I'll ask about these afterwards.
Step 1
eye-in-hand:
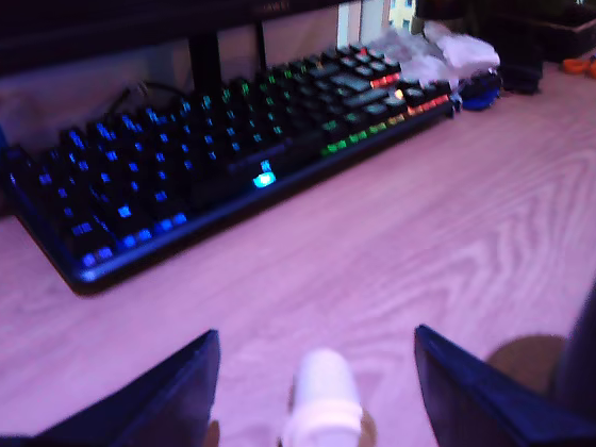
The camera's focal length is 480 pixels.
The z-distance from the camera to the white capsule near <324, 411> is 17.5 centimeters.
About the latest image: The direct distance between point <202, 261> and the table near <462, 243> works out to 16.6 centimeters.
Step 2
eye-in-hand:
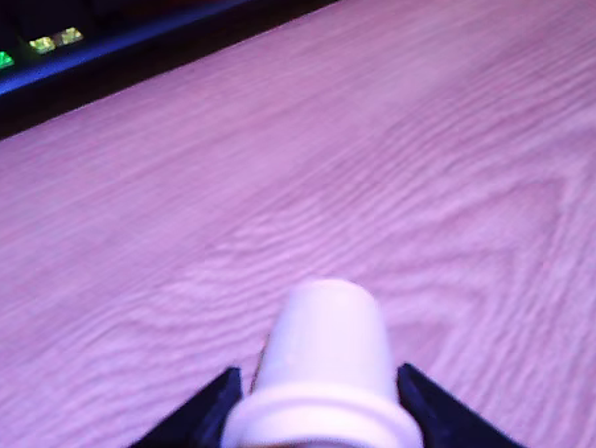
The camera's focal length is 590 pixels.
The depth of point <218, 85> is 22.4 centimeters.
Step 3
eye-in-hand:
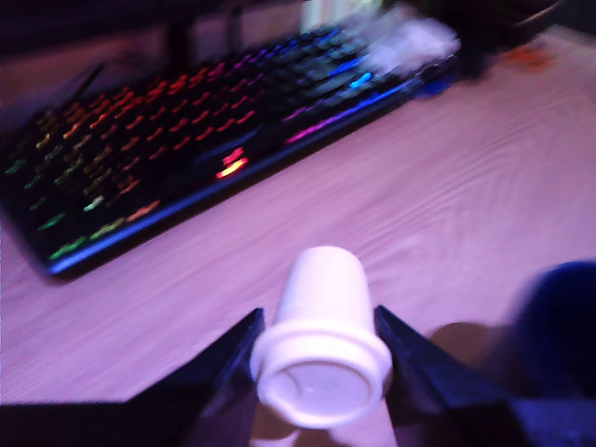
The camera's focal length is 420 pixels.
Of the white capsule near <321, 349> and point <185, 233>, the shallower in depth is the white capsule near <321, 349>.
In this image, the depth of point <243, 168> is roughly 31.1 centimeters.
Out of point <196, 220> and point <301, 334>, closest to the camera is point <301, 334>.
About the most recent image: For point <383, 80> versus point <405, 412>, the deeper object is point <383, 80>.
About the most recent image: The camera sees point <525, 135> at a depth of 40.9 centimeters.
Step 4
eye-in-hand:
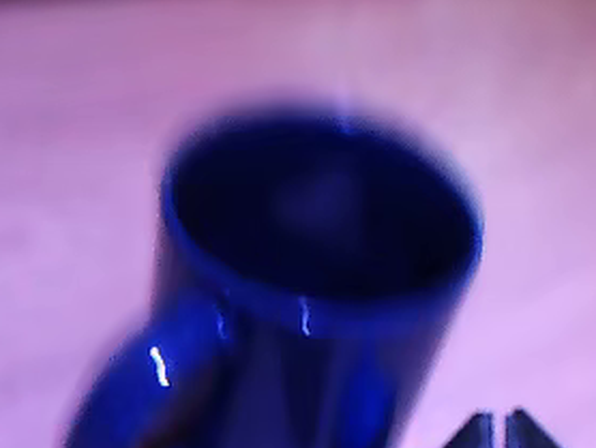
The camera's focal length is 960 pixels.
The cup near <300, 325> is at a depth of 21.8 centimeters.
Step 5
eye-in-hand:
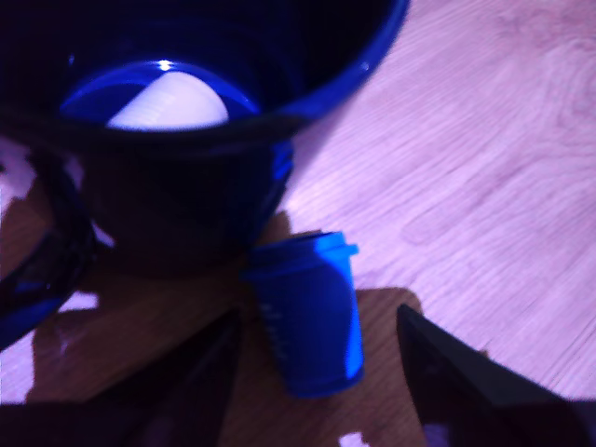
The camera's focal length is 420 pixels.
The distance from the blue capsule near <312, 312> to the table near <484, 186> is 10.3 centimeters.
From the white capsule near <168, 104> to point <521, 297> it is 14.5 centimeters.
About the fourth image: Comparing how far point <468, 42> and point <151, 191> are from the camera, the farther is point <468, 42>.
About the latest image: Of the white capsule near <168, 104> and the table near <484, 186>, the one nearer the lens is the white capsule.
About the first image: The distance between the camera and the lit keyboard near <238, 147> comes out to 33.3 centimeters.
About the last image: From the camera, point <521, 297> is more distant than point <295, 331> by 5.0 centimeters.
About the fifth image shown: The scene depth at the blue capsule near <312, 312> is 11.5 centimeters.
